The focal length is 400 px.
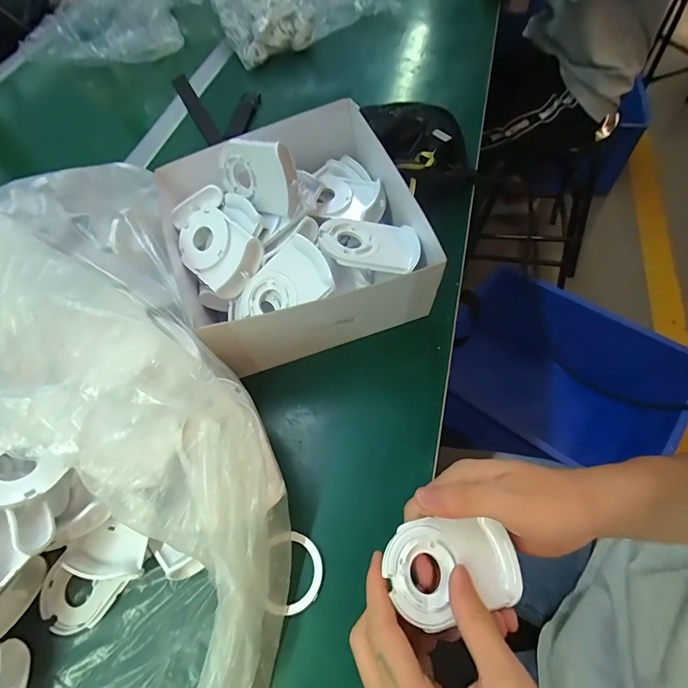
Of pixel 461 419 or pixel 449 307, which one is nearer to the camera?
pixel 449 307

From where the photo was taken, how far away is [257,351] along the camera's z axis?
33.5 cm

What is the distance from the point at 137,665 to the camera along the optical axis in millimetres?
259

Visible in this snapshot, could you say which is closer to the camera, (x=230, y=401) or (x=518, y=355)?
(x=230, y=401)

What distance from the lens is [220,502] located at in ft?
0.80

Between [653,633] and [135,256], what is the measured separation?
530mm

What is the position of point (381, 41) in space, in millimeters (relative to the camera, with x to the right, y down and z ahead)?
(68, -546, 715)

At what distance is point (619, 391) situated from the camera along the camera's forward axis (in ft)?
3.57

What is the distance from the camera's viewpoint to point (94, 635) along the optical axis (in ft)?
0.91

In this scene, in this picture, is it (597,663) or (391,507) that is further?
(597,663)

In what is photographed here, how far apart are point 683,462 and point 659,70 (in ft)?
6.48

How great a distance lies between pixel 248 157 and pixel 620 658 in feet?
1.69

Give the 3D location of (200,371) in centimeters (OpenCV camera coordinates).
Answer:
(-8.9, 1.7, 24.4)

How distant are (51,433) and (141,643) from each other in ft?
0.52

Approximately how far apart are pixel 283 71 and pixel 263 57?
63 millimetres

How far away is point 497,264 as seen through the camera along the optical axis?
142.9 centimetres

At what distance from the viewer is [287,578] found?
27.0cm

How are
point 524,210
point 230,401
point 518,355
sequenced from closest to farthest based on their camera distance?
point 230,401 → point 518,355 → point 524,210

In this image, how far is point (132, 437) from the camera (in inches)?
9.74

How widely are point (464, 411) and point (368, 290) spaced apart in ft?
2.59

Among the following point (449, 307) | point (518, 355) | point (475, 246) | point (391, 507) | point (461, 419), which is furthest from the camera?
point (475, 246)

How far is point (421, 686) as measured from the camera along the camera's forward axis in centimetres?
18.4

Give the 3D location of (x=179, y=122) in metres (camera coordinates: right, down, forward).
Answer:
(-0.262, -0.352, 0.630)
